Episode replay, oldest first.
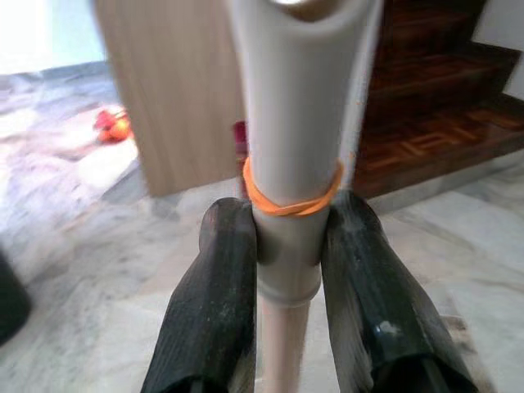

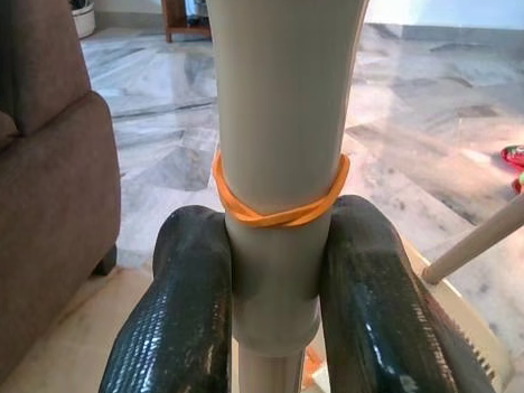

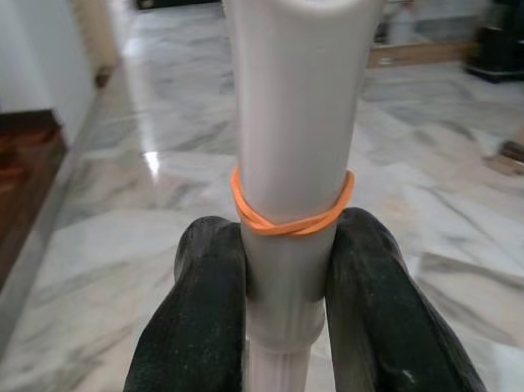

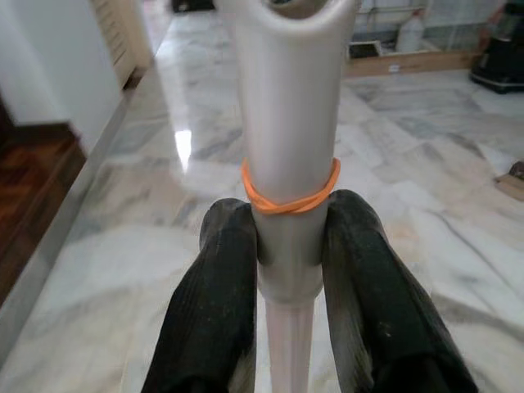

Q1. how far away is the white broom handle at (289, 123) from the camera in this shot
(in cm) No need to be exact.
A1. 6

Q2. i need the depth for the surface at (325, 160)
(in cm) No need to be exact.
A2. 7

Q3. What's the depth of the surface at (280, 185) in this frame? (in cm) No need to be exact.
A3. 7

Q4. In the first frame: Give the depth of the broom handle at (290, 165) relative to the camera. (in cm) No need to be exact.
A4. 7

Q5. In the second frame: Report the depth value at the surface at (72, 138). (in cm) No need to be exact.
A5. 83

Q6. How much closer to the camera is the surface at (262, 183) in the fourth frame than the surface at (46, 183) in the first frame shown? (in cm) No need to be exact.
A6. 139

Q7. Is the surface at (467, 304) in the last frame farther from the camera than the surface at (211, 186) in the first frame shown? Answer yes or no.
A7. no

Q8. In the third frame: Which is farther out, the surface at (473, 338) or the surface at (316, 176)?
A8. surface at (473, 338)

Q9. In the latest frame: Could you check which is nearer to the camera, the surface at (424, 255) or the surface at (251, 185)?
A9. surface at (251, 185)

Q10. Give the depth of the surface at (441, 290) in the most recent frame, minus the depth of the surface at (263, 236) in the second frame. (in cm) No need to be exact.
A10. 81

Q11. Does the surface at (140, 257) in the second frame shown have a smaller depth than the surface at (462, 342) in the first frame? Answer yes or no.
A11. no

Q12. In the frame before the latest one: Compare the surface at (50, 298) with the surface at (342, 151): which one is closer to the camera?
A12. surface at (342, 151)

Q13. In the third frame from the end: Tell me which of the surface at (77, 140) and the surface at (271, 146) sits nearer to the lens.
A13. surface at (271, 146)

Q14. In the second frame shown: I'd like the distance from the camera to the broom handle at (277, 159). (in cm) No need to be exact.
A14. 7

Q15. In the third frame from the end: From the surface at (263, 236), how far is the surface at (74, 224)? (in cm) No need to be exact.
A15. 87

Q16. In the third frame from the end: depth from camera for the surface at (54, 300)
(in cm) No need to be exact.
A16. 87

